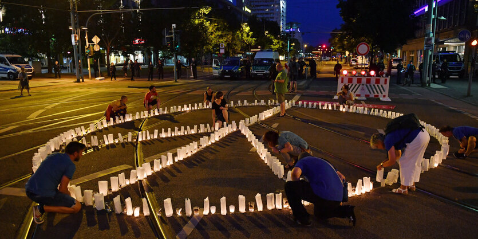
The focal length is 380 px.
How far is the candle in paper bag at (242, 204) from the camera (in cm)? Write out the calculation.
Edge pixels: (241, 195), (242, 212)
Real span ≈ 24.0 cm
Span in pixels = √((242 − 241)² + (212 − 195)²) = 17 px
Depth = focal length × real span / span in pixels = 380 × 24.0 / 17 = 536.5 cm
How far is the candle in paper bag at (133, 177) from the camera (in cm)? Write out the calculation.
Edge pixels: (134, 169), (132, 184)
Real span ≈ 24.7 cm
Span in pixels = √((134 − 132)² + (184 − 169)²) = 15 px
Depth = focal length × real span / span in pixels = 380 × 24.7 / 15 = 625.7 cm
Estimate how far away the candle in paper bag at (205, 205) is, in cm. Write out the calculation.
Edge pixels: (207, 196), (206, 215)
Real span ≈ 24.9 cm
Span in pixels = √((207 − 206)² + (215 − 196)²) = 19 px
Depth = focal length × real span / span in pixels = 380 × 24.9 / 19 = 498.0 cm
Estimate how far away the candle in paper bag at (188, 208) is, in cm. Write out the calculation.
Edge pixels: (187, 198), (188, 216)
Real span ≈ 24.2 cm
Span in pixels = √((188 − 187)² + (216 − 198)²) = 18 px
Depth = focal length × real span / span in pixels = 380 × 24.2 / 18 = 510.9 cm
